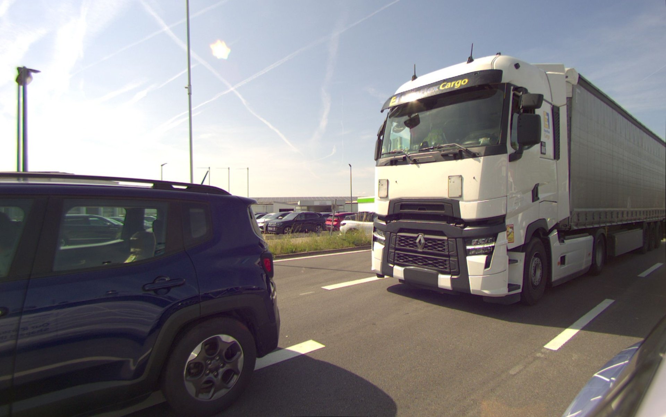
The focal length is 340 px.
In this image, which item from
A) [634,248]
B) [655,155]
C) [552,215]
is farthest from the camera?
[655,155]

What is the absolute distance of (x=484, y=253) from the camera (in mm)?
4718

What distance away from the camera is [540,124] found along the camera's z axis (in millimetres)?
4631

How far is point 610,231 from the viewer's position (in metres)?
9.48

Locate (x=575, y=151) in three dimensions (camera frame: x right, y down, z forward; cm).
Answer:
(456, -95, 636)

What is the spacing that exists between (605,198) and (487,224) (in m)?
5.03

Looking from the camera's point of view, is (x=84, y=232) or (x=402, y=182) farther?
(x=402, y=182)

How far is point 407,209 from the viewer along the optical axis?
5.63 metres

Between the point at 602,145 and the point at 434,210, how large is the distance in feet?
15.8

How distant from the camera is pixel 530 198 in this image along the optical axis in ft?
16.9

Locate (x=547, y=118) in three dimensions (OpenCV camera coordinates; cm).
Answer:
(355, -134, 558)

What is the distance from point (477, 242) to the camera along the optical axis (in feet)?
15.8

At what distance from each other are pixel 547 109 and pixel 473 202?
2.24 m

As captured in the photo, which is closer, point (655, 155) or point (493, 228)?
point (493, 228)

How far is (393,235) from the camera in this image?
5.93m

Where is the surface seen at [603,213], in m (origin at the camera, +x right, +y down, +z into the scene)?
(5.97, 0.19, 7.47)

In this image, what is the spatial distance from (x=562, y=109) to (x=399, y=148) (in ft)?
9.52

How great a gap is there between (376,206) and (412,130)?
72.2 inches

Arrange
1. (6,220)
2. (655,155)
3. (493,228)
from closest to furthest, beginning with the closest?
(6,220)
(493,228)
(655,155)

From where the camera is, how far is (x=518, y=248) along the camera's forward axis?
5070 millimetres

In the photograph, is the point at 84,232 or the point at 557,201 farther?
the point at 557,201

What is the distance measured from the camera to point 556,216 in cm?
589

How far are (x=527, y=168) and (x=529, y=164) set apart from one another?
0.29 ft
